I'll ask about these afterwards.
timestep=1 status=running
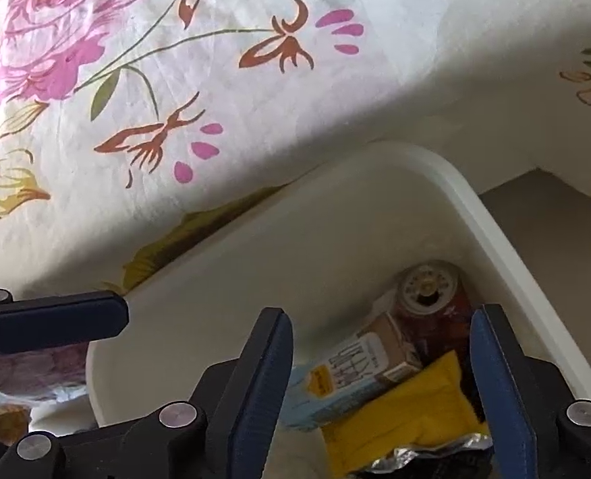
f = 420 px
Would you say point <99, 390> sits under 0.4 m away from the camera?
Yep
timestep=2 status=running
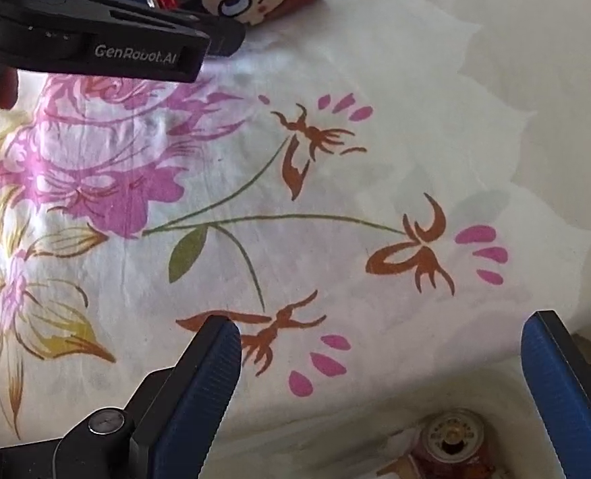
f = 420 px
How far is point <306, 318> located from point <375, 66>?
About 0.119 m
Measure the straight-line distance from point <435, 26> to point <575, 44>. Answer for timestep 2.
About 0.071 m
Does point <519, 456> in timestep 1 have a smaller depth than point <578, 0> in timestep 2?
Yep
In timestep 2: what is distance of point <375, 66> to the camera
About 0.210 m
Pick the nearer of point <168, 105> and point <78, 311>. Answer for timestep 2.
Point <78, 311>
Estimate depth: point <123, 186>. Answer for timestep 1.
About 0.187 m
